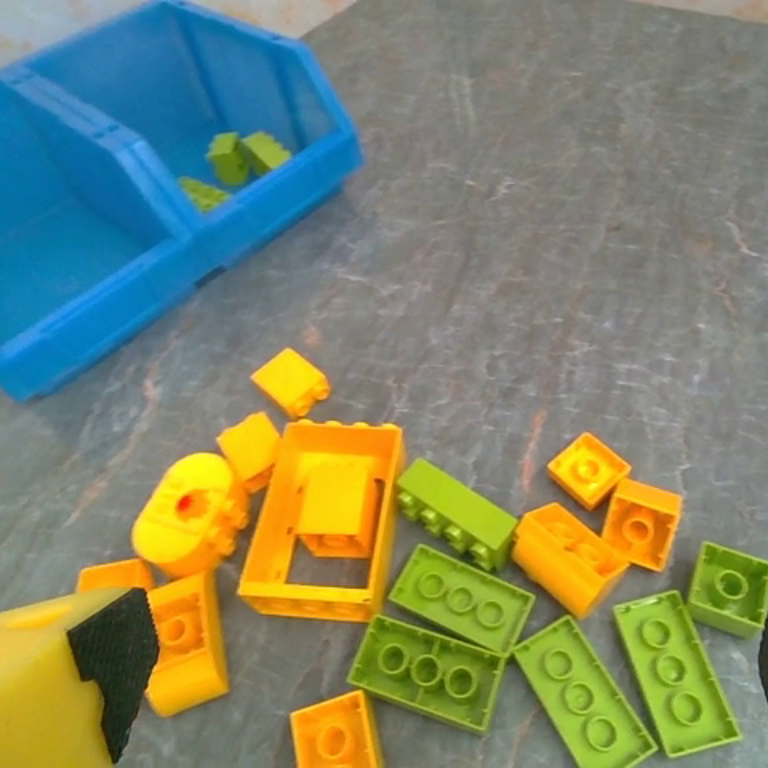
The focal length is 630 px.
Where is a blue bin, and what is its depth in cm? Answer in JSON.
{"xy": [76, 236], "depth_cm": 53.1}
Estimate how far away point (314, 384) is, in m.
0.390
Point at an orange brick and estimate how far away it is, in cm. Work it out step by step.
Pixel: (644, 512)
Edge pixels: (629, 558), (652, 487)
Size in the image = sqrt((652 - 629)^2 + (558 - 487)^2) = 75 px
True size: about 3.8 cm
Distance = focal length * true size / size in the image = 630 * 3.8 / 75 = 31.9 cm
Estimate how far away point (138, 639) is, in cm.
9.0
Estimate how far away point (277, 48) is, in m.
0.472
